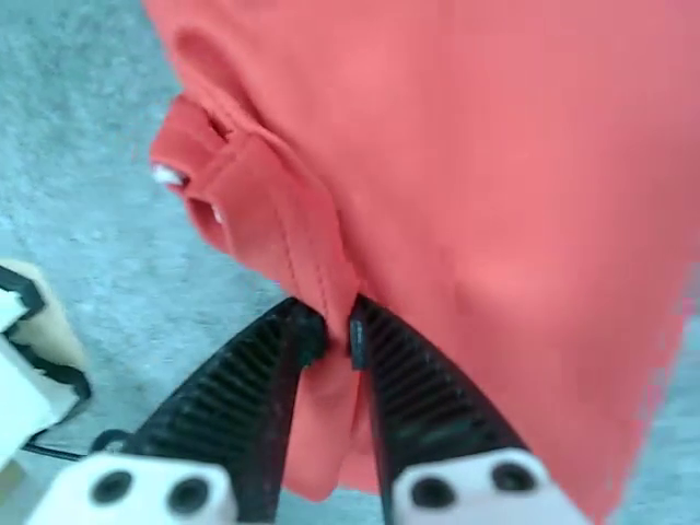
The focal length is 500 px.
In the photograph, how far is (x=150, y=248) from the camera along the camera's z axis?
181mm

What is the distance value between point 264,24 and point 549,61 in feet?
0.234

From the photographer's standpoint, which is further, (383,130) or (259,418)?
(383,130)

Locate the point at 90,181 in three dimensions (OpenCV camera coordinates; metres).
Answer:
(-0.087, -0.025, 0.170)

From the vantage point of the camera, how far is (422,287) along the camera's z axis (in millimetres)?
157

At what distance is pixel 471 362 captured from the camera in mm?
169

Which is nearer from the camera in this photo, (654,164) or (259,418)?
(259,418)

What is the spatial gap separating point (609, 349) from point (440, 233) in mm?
66

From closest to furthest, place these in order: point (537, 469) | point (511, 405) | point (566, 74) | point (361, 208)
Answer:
point (537, 469), point (566, 74), point (361, 208), point (511, 405)

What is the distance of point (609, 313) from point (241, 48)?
13.0 centimetres

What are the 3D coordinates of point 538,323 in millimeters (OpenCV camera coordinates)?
(61, 21, 155)

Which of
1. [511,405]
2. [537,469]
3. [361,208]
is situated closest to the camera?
[537,469]

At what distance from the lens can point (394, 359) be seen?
0.108m

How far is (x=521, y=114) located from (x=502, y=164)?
0.55 inches

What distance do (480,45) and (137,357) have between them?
183mm

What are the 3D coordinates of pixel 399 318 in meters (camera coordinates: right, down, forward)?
(0.014, 0.016, 0.123)

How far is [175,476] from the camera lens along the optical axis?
7.6cm

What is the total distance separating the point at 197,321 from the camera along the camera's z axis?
197 millimetres

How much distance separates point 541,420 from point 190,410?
13.1 centimetres

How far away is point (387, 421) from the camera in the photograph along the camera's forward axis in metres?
0.091

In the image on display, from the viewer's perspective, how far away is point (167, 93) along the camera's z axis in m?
0.146

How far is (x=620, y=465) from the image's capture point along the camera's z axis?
0.183 m

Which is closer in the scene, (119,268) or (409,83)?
(409,83)
